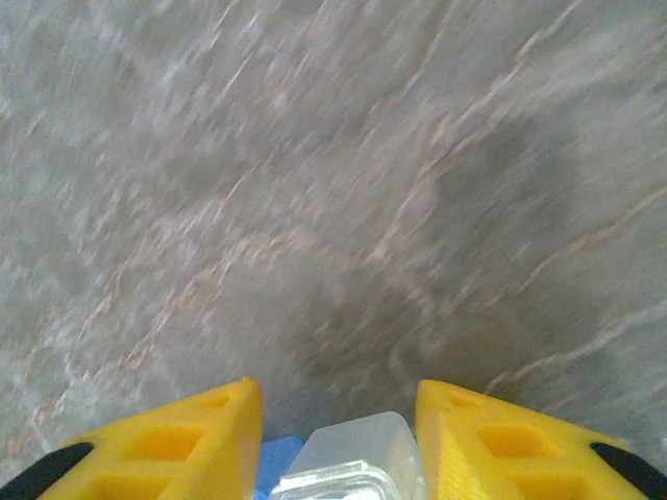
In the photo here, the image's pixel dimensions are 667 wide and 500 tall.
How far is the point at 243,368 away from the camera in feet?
0.361

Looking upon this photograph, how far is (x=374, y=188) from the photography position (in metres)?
0.089

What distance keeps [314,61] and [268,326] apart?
6.5 centimetres

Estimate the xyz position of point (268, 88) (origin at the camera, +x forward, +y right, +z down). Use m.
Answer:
(0.094, -0.016, -0.037)

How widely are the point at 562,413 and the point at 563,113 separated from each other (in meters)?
0.061

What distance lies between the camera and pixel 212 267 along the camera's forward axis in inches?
4.24

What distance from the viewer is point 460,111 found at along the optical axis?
0.081m

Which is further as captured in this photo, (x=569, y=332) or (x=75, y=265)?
(x=75, y=265)

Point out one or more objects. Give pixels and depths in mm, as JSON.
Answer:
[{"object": "pill box", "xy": [349, 458], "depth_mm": 90}]

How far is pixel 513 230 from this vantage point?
0.082 m

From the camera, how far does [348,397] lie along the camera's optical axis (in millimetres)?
101

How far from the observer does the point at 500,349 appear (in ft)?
0.283

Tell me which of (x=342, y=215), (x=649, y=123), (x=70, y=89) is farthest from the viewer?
(x=70, y=89)

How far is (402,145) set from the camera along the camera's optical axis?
0.086m

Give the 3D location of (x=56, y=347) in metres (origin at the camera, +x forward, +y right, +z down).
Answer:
(0.135, -0.094, 0.034)

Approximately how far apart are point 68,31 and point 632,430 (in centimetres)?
16.6

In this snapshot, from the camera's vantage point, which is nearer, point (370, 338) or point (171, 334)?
point (370, 338)
